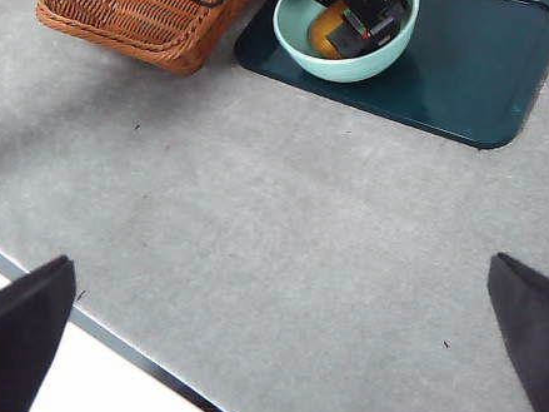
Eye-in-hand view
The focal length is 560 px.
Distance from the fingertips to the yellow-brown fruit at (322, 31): 38 centimetres.
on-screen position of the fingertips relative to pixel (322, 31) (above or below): Below.
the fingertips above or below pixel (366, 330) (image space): Above.
